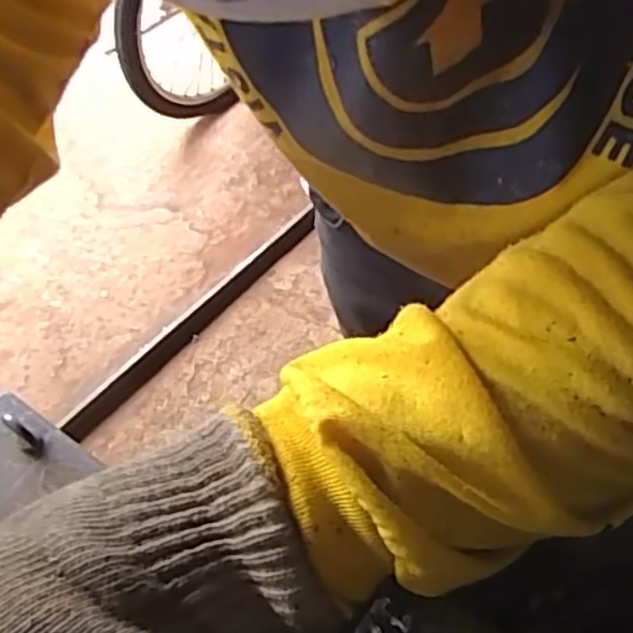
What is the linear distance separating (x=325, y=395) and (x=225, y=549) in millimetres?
47

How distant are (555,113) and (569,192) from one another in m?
0.025

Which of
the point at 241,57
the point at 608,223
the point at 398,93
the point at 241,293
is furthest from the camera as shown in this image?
the point at 241,293

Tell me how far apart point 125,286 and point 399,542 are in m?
1.317

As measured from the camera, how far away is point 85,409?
4.000 ft

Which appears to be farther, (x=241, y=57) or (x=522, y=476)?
(x=241, y=57)

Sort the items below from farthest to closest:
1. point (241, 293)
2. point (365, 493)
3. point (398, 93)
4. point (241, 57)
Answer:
point (241, 293) → point (241, 57) → point (398, 93) → point (365, 493)

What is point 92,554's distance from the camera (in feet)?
0.564

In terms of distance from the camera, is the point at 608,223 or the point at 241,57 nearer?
the point at 608,223

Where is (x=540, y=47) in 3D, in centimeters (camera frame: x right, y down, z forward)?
(6.6, -7.6, 22.2)

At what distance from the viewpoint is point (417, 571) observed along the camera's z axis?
0.566 feet

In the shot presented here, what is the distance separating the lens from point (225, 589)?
0.576 ft

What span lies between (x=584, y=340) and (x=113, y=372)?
117.8 centimetres

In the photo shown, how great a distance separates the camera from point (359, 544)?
0.581 ft

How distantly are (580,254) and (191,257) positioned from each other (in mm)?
1305

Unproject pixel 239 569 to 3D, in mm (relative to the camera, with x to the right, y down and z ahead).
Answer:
(-20, 65, 175)

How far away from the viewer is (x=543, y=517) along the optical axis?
172 mm

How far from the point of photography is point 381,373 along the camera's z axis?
0.192m

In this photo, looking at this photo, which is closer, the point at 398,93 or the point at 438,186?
the point at 398,93

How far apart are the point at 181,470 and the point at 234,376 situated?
1092 millimetres

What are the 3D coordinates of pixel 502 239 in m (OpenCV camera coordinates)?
(0.069, -0.027, 0.266)

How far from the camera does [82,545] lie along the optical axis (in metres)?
0.173

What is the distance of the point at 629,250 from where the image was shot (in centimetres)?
18.3
